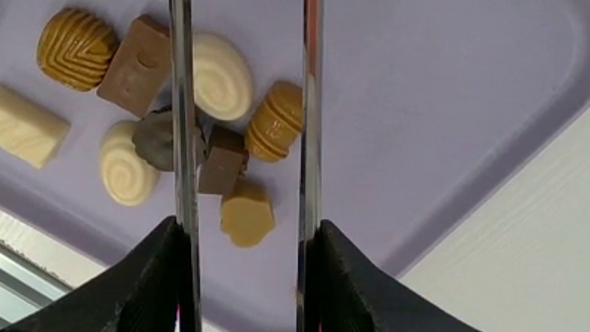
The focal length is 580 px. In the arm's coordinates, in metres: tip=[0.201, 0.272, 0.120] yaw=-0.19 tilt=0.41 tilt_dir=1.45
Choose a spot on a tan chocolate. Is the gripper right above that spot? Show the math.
Tan chocolate: pixel (76, 42)
Spot straight below the gripper: (259, 96)
Error right in the image ≈ -0.069 m
Error up in the image ≈ 0.025 m
Image right, in the arm's axes = (cos(yaw), sin(yaw)) = (cos(-0.19), sin(-0.19)) = (0.982, -0.189)
Image up, in the arm's axes = (-sin(yaw), cos(yaw)) = (0.189, 0.982)
Move = error right · image right + error up · image up = -0.069 · (0.982, -0.189) + 0.025 · (0.189, 0.982) = (-0.063, 0.038) m
Target = tip + move = (0.201, 0.272) + (-0.063, 0.038) = (0.138, 0.310) m
Distance to move = √((-0.063)² + 0.038²) = 0.074 m
Lined up (within 0.02 m)? 0.074 ≥ 0.02, so no
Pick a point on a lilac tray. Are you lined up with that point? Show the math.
Lilac tray: pixel (469, 45)
Spot straight below the gripper: (259, 96)
Error right in the image ≈ 0.084 m
Error up in the image ≈ 0.021 m
Image right, in the arm's axes = (cos(yaw), sin(yaw)) = (cos(-0.19), sin(-0.19)) = (0.982, -0.189)
Image up, in the arm's axes = (-sin(yaw), cos(yaw)) = (0.189, 0.982)
Move = error right · image right + error up · image up = 0.084 · (0.982, -0.189) + 0.021 · (0.189, 0.982) = (0.086, 0.005) m
Target = tip + move = (0.201, 0.272) + (0.086, 0.005) = (0.287, 0.277) m
Distance to move = √(0.086² + 0.005²) = 0.086 m
Lined up (within 0.02 m)? 0.086 ≥ 0.02, so no
